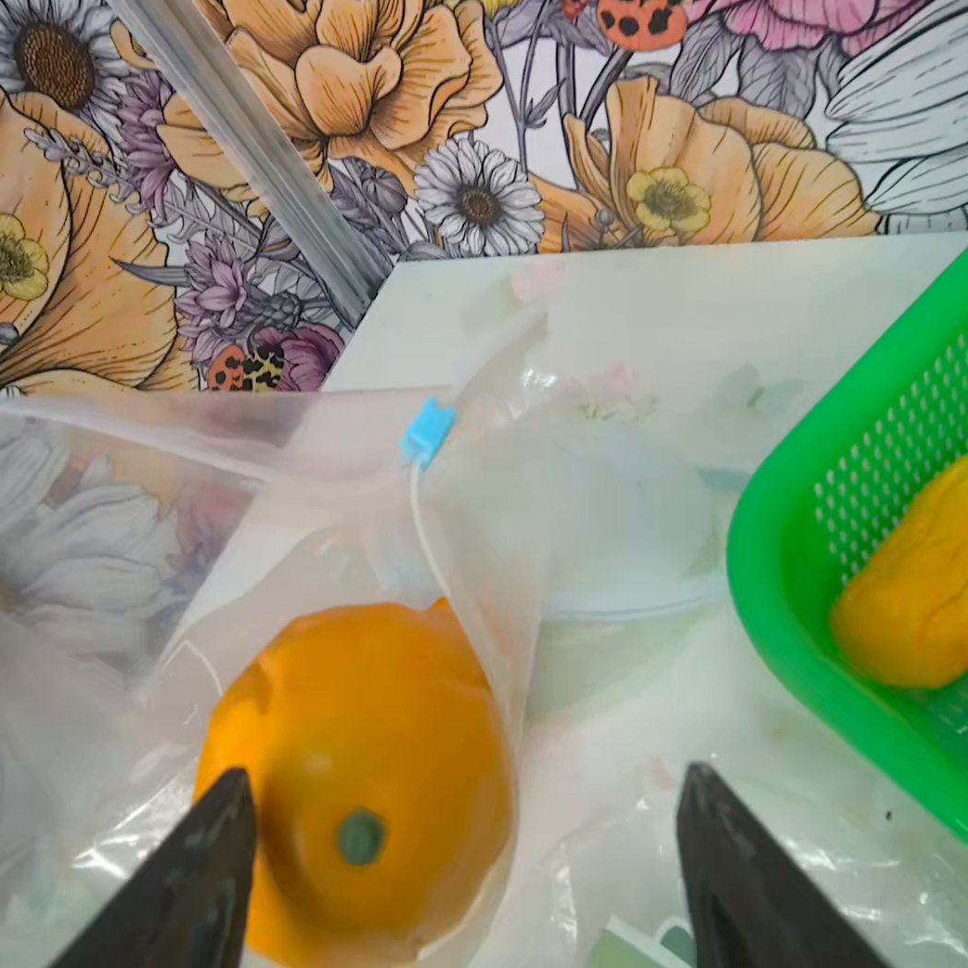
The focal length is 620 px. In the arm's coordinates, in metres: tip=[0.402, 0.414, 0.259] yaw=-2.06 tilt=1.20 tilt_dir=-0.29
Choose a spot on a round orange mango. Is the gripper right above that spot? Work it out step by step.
Round orange mango: at (362, 779)
Where the gripper would land: (484, 800)
Gap right in the picture ≈ -0.013 m
Gap up in the picture ≈ 0.001 m
Picture right, in the arm's axes = (cos(yaw), sin(yaw)) = (cos(-2.06), sin(-2.06)) = (-0.470, -0.883)
Picture up, in the arm's axes = (-sin(yaw), cos(yaw)) = (0.883, -0.470)
Move = gap right × picture right + gap up × picture up = -0.013 × (-0.470, -0.883) + 0.001 × (0.883, -0.470) = (0.007, 0.011) m
Goal = tip + move = (0.402, 0.414) + (0.007, 0.011) = (0.409, 0.425) m
Distance to move = √(0.007² + 0.011²) = 0.013 m
Lined up (within 0.02 m)? 0.013 < 0.02, so yes
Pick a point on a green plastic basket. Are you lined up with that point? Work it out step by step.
Green plastic basket: at (940, 394)
Where the gripper would land: (484, 800)
Gap right in the picture ≈ 0.144 m
Gap up in the picture ≈ 0.173 m
Picture right, in the arm's axes = (cos(yaw), sin(yaw)) = (cos(-2.06), sin(-2.06)) = (-0.470, -0.883)
Picture up, in the arm's axes = (-sin(yaw), cos(yaw)) = (0.883, -0.470)
Move = gap right × picture right + gap up × picture up = 0.144 × (-0.470, -0.883) + 0.173 × (0.883, -0.470) = (0.085, -0.208) m
Goal = tip + move = (0.402, 0.414) + (0.085, -0.208) = (0.487, 0.206) m
Distance to move = √(0.085² + (-0.208)²) = 0.225 m
Lined up (within 0.02 m)? 0.225 ≥ 0.02, so no
